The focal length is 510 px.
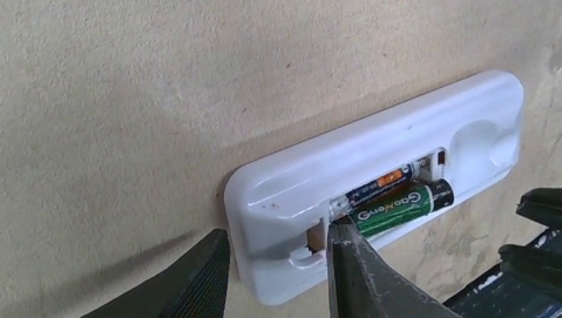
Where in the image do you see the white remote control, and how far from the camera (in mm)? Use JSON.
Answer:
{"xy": [299, 187], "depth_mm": 151}

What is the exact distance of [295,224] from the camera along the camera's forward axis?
0.153 m

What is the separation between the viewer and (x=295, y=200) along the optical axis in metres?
0.151

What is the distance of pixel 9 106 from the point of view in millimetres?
121

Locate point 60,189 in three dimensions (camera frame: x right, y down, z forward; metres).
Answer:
(-0.057, 0.008, 0.133)

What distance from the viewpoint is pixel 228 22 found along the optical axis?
0.467ft

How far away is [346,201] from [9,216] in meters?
0.094

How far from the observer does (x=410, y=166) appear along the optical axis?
0.571ft

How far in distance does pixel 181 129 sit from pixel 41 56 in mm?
40

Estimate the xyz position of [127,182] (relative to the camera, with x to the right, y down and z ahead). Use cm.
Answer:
(-4.2, 0.6, 14.2)

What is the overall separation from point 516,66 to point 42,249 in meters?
0.199

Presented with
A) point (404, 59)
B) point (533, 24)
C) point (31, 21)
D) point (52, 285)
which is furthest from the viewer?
point (533, 24)

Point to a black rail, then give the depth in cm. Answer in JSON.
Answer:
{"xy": [510, 297], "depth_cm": 27.8}

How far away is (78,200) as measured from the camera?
0.448 feet

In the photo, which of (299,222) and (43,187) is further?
(299,222)

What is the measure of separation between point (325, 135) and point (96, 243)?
0.247 feet

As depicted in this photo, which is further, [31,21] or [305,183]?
[305,183]

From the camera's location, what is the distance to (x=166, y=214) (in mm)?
151

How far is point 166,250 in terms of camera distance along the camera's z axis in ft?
0.509
